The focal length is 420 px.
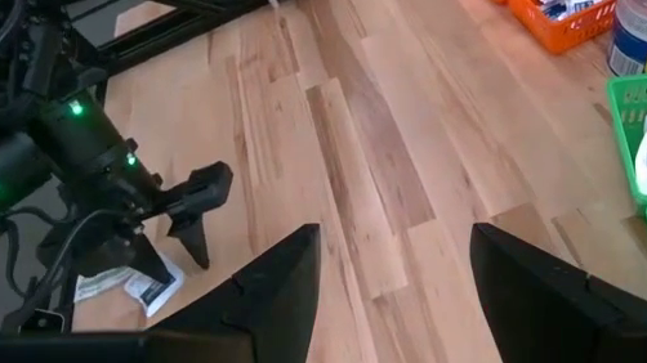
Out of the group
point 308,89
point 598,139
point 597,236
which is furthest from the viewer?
point 308,89

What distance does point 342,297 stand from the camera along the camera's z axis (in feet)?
1.230

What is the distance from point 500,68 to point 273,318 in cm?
44.0

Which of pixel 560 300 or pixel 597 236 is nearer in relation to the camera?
pixel 560 300

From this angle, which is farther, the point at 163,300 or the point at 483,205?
the point at 163,300

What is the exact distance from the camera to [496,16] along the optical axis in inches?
18.52

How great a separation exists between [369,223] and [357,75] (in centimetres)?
20.1

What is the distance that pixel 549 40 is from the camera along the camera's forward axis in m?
0.401

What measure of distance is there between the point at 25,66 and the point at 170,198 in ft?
0.504

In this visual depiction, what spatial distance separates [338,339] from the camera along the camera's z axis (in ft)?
1.175

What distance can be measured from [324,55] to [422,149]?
21.0 cm

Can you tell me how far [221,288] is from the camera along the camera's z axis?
0.073 meters

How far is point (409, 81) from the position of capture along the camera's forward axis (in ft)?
1.546

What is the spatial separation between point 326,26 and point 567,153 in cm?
36.3

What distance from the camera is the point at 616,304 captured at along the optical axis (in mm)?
60

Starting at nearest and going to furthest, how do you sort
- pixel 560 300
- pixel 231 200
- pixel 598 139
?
1. pixel 560 300
2. pixel 598 139
3. pixel 231 200

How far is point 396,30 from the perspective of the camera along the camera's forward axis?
1.714ft

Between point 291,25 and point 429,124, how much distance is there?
0.290 meters

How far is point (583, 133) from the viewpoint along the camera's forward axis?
1.186ft

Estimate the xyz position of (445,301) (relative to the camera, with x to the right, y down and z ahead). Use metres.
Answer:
(0.101, 0.099, 0.339)

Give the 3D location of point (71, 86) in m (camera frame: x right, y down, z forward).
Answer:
(-0.187, -0.071, 0.324)

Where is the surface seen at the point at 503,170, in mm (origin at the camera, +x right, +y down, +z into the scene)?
(168, -10, 375)

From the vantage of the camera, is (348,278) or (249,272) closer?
(249,272)
